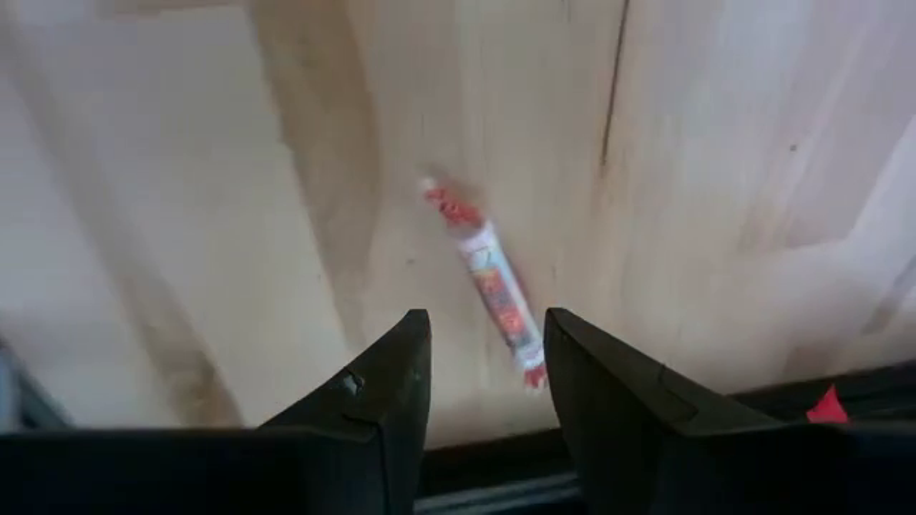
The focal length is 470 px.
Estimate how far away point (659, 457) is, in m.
0.06
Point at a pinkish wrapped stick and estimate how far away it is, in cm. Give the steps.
Pixel: (493, 281)
Opposite edges: (475, 284), (510, 264)
Apparent span = √((510 − 475)² + (284 − 264)²) = 40 px
True span ≈ 1.2 cm
Distance = focal length × true span / apparent span = 470 × 1.2 / 40 = 14.1 cm
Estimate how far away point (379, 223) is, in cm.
12.9
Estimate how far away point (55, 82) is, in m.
0.10
